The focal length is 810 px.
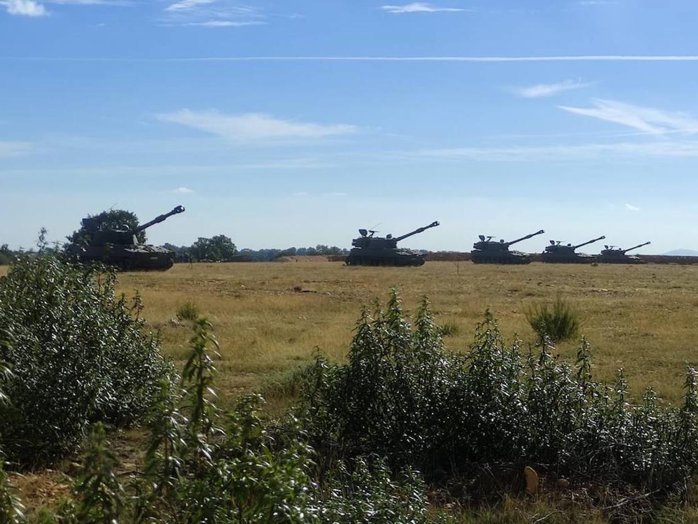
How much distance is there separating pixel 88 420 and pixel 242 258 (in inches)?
2309

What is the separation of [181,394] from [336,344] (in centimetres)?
787

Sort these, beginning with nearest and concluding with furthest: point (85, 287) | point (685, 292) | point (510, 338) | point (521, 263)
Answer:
point (85, 287), point (510, 338), point (685, 292), point (521, 263)

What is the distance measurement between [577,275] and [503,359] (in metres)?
34.5

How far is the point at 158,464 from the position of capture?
3806 mm

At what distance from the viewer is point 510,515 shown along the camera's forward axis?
5.22 m

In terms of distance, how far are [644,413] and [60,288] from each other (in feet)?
16.3

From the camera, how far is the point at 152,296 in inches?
816

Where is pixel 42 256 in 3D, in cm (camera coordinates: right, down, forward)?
(-288, -5, 758)

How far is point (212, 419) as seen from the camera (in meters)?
4.68

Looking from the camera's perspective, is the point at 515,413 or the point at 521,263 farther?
the point at 521,263

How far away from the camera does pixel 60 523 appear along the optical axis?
431cm

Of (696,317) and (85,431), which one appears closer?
(85,431)

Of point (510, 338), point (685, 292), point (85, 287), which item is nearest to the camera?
point (85, 287)

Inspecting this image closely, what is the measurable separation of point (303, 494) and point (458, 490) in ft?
8.00

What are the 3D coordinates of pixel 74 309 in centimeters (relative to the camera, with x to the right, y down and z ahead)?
(-239, 41, 702)

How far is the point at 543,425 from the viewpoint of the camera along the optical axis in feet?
20.4

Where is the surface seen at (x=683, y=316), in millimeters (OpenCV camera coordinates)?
(7244, 1182, 17398)

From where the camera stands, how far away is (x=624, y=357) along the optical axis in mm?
11548

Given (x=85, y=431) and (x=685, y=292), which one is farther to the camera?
(x=685, y=292)

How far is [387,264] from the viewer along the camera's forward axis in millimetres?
50327

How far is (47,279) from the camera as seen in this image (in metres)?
7.10

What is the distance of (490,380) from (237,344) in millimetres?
6548
